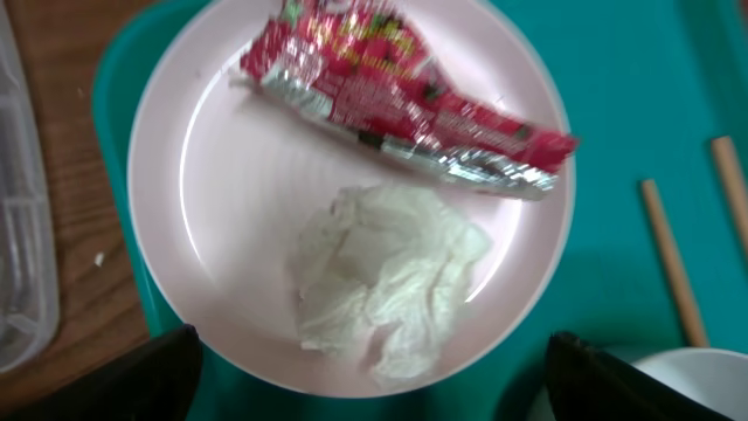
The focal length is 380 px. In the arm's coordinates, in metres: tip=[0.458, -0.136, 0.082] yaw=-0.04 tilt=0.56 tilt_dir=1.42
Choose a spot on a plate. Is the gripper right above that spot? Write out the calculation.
Plate: pixel (237, 170)
Spot straight below the gripper: (361, 305)
Gap right in the picture ≈ -0.057 m
Gap up in the picture ≈ 0.060 m
Picture right, in the arm's axes = (cos(yaw), sin(yaw)) = (cos(-0.04), sin(-0.04)) = (0.999, -0.040)
Picture up, in the arm's axes = (-sin(yaw), cos(yaw)) = (0.040, 0.999)
Move = gap right × picture right + gap up × picture up = -0.057 × (0.999, -0.040) + 0.060 × (0.040, 0.999) = (-0.055, 0.062) m
Goal = tip + move = (0.458, -0.136) + (-0.055, 0.062) = (0.403, -0.074) m
Distance to move = √((-0.055)² + 0.062²) = 0.083 m
Lined up (within 0.02 m)? 0.083 ≥ 0.02, so no
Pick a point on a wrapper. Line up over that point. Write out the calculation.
Wrapper: pixel (339, 57)
Spot straight below the gripper: (361, 305)
Gap right in the picture ≈ -0.011 m
Gap up in the picture ≈ 0.102 m
Picture right, in the arm's axes = (cos(yaw), sin(yaw)) = (cos(-0.04), sin(-0.04)) = (0.999, -0.040)
Picture up, in the arm's axes = (-sin(yaw), cos(yaw)) = (0.040, 0.999)
Move = gap right × picture right + gap up × picture up = -0.011 × (0.999, -0.040) + 0.102 × (0.040, 0.999) = (-0.007, 0.102) m
Goal = tip + move = (0.458, -0.136) + (-0.007, 0.102) = (0.451, -0.034) m
Distance to move = √((-0.007)² + 0.102²) = 0.102 m
Lined up already (within 0.02 m)? 0.102 ≥ 0.02, so no
